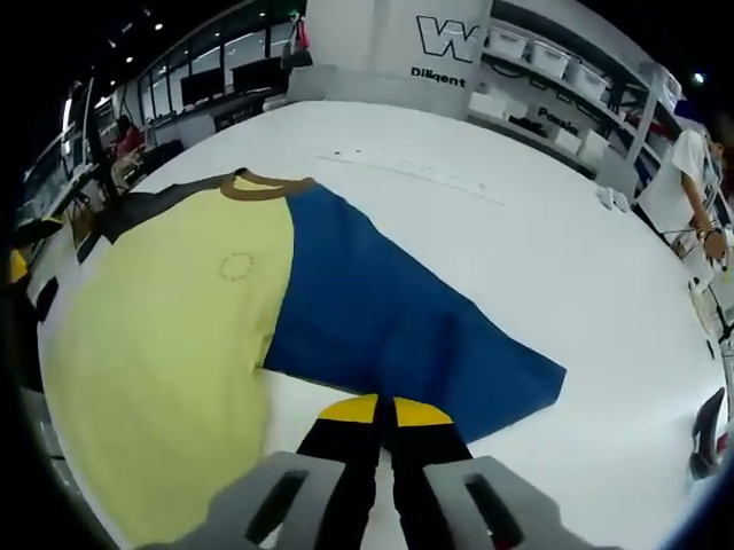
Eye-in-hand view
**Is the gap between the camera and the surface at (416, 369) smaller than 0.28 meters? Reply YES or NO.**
YES

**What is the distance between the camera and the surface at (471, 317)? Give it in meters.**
Close to 0.167 meters.

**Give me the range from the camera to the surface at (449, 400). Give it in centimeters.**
13.0 centimeters.

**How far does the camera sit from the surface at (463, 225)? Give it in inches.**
Looks like 9.7 inches.

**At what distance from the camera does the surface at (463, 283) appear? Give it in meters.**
Estimated at 0.193 meters.

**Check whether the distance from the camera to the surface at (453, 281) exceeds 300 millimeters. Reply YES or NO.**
NO

